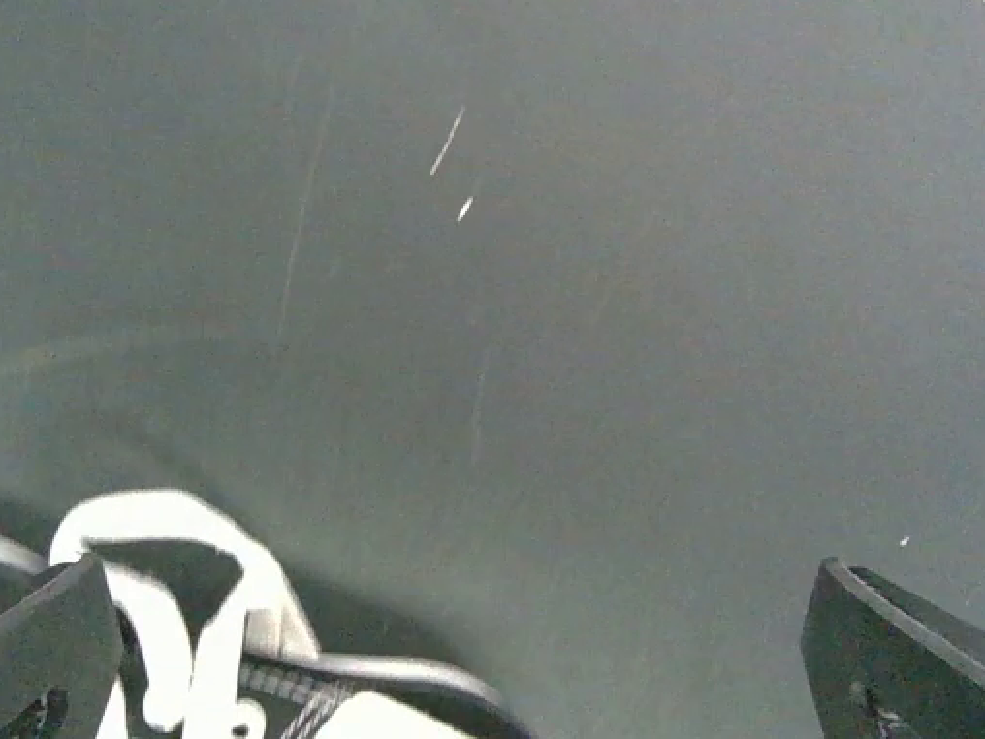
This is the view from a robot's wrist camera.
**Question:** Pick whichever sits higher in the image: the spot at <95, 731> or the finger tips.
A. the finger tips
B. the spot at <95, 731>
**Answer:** A.

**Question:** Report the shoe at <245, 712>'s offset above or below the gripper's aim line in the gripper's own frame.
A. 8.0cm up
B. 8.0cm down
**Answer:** B.

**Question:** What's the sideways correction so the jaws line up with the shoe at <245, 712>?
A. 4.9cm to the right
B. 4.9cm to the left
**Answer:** B.

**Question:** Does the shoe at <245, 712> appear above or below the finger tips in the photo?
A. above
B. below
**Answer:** B.

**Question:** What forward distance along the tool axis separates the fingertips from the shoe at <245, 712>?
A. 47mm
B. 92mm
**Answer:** A.

